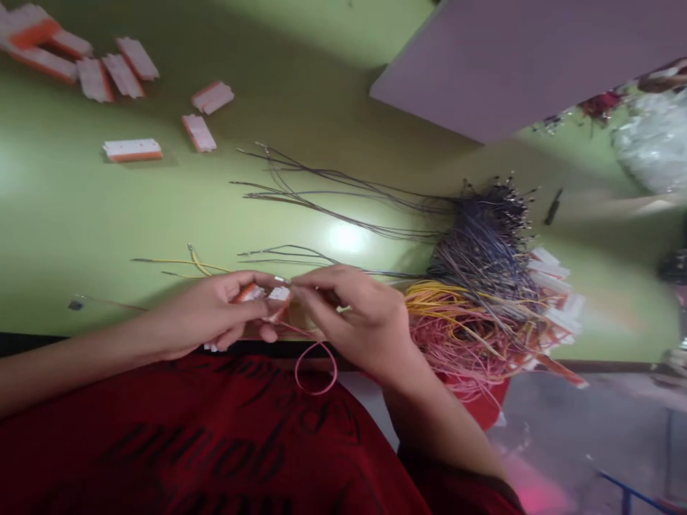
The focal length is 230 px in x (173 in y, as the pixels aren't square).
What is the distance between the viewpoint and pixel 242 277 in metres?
0.20

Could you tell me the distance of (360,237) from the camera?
0.999 feet

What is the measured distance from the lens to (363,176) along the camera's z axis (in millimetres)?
371

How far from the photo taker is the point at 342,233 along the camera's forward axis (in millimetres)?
294

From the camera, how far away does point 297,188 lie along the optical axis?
26.9 centimetres

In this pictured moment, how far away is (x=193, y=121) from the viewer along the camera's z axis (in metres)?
0.21

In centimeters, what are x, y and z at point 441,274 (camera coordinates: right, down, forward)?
(11.7, 2.8, 31.0)

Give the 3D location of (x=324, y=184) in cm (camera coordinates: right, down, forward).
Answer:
(-2.6, -12.3, 28.7)

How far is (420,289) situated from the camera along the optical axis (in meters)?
0.30

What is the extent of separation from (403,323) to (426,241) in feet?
0.78

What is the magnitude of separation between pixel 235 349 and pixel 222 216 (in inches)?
7.14

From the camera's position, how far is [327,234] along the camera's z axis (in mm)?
283

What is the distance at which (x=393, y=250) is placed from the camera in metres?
0.33

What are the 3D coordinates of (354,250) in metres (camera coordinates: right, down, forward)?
(0.011, -0.012, 0.299)
